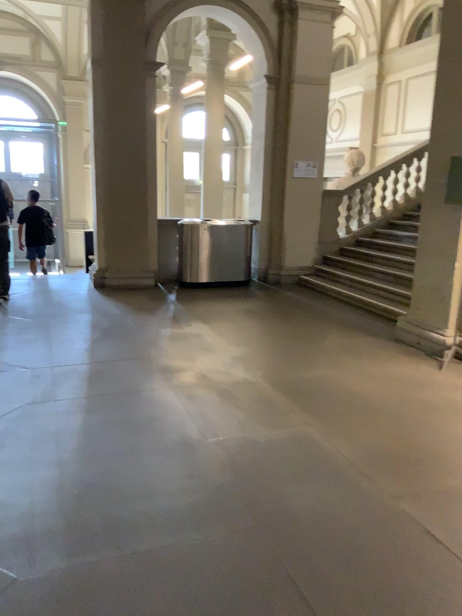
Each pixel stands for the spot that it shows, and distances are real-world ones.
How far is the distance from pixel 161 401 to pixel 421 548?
1974mm

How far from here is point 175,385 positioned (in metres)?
3.95

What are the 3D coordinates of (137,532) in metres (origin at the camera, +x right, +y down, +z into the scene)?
(-0.41, 1.02, 2.26)

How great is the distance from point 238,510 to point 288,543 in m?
0.31

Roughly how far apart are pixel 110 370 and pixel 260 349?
1.43 metres

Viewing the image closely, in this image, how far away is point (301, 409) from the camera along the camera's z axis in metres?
3.57

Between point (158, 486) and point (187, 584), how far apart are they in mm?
688

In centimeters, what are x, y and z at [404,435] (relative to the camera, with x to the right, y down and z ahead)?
(110, 85, 324)

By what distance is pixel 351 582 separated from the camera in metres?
2.01

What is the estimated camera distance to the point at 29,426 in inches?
126

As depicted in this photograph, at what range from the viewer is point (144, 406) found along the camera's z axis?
11.6 ft

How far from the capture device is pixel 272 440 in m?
3.12

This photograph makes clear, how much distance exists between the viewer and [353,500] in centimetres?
254

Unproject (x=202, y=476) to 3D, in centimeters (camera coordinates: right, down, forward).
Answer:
(-15, 93, 271)

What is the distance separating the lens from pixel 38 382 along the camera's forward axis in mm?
3895

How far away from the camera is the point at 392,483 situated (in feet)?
8.84

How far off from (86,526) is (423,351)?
3.62 m
